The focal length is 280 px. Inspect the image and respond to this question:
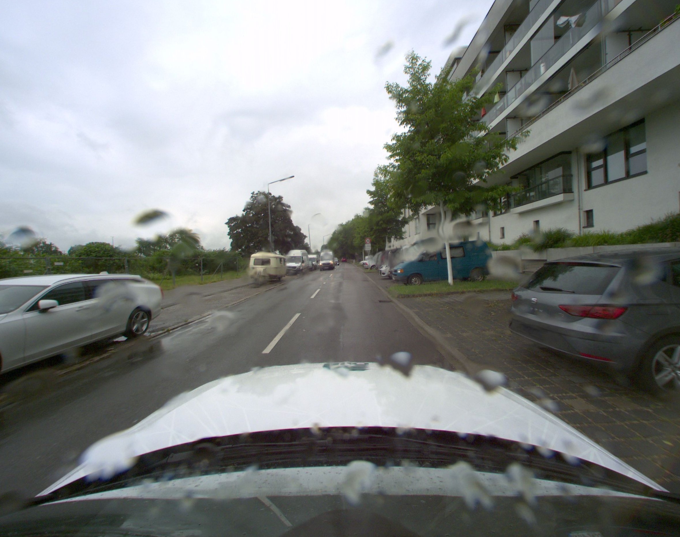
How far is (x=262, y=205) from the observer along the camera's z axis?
62.4 meters

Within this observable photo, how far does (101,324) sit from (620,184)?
752 inches

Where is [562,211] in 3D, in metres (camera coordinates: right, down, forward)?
(12.62, -3.17, 15.66)

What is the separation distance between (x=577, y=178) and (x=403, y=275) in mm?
11016

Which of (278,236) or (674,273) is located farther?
(278,236)

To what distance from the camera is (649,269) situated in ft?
9.38

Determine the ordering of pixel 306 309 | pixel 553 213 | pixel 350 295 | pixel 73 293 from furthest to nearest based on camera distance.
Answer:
pixel 553 213
pixel 350 295
pixel 306 309
pixel 73 293

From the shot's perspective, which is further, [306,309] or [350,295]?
[350,295]

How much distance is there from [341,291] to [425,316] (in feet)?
19.9

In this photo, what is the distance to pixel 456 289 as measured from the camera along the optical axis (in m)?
10.5

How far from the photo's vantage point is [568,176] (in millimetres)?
16783

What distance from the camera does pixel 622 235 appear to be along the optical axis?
10379mm

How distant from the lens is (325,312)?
7810 mm

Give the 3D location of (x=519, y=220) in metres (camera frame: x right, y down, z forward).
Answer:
(12.73, -3.37, 19.71)

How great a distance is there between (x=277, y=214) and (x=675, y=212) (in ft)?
191

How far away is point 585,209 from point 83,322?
65.5 feet

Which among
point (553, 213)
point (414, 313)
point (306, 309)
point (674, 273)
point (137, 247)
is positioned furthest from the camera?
point (137, 247)

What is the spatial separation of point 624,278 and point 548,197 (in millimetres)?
16451

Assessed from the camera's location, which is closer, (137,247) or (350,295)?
(350,295)

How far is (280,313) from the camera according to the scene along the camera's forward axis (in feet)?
25.8

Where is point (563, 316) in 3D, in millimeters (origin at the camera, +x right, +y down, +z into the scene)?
(2494, 523, 3134)

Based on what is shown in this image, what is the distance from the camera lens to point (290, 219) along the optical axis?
61.5 metres

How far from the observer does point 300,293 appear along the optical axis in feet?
40.5
